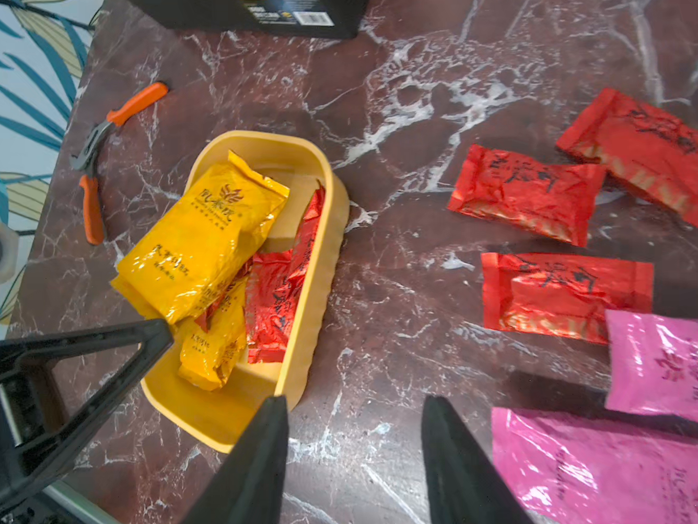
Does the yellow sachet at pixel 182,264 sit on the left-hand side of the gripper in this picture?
Yes
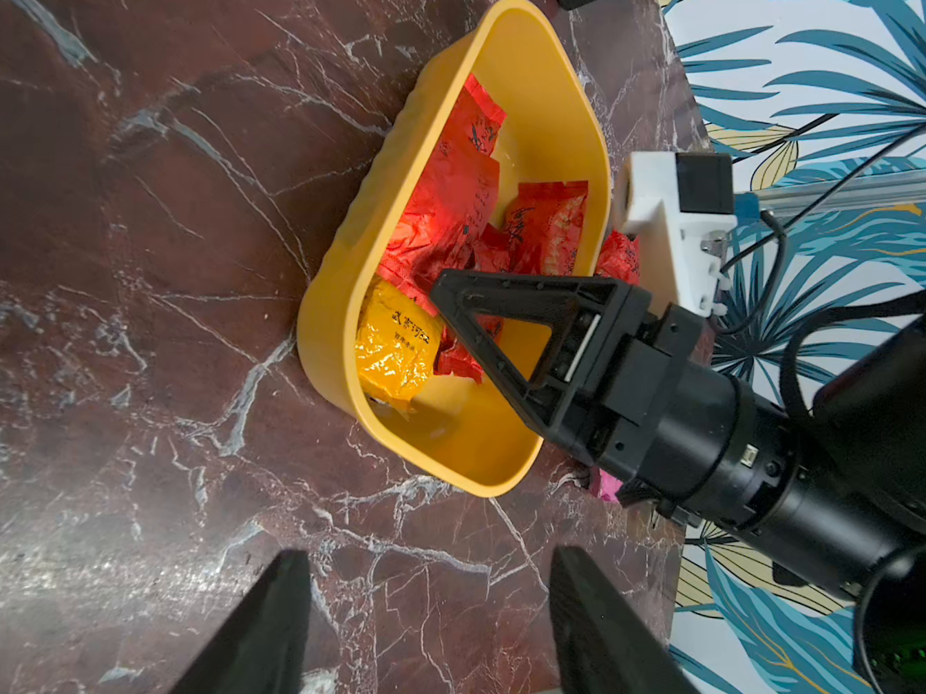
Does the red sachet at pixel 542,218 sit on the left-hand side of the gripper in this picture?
No
